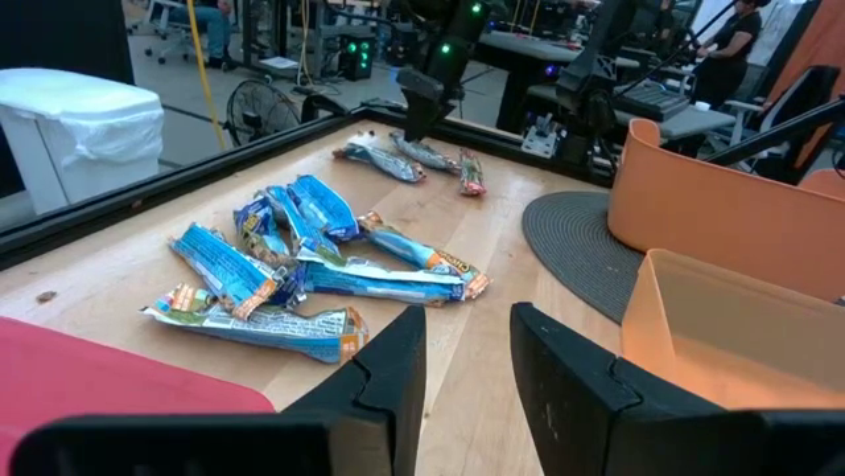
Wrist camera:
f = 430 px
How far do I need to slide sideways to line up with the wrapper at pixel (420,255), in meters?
left: 0.016 meters
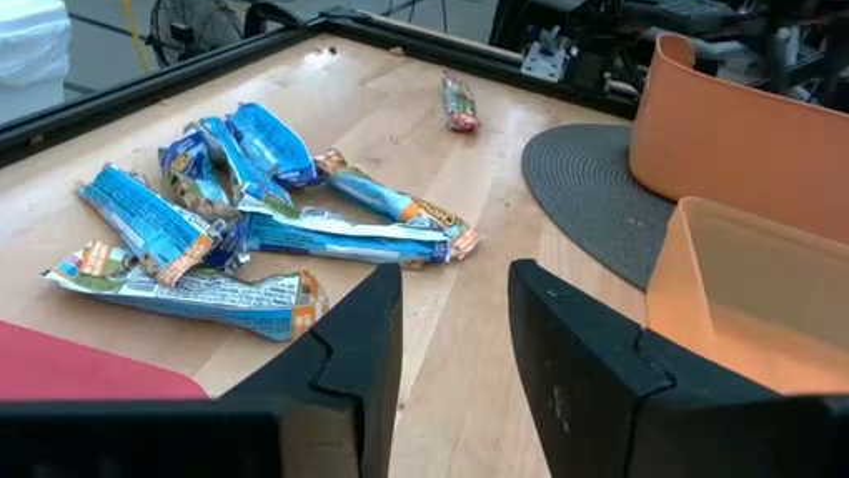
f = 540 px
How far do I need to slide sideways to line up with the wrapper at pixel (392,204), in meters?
left: 0.018 meters
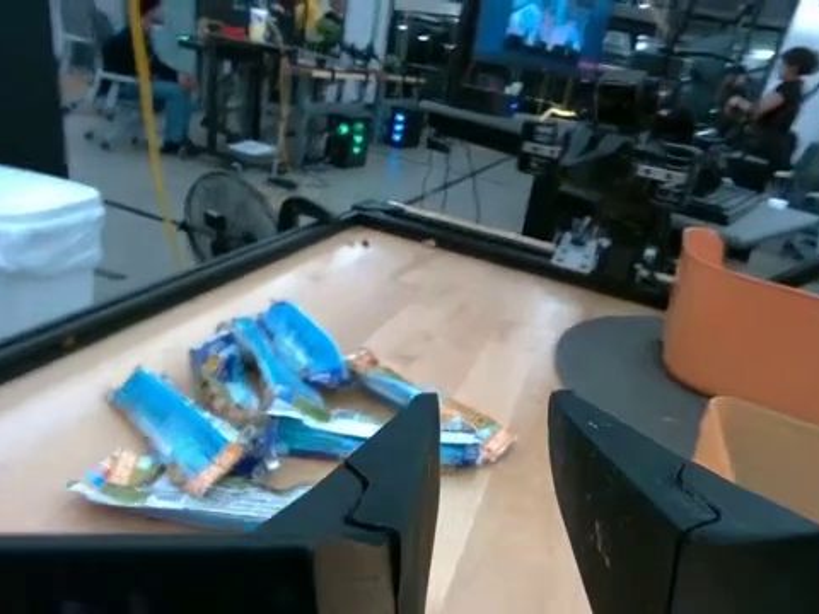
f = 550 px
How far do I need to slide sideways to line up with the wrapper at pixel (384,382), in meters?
left: 0.049 meters
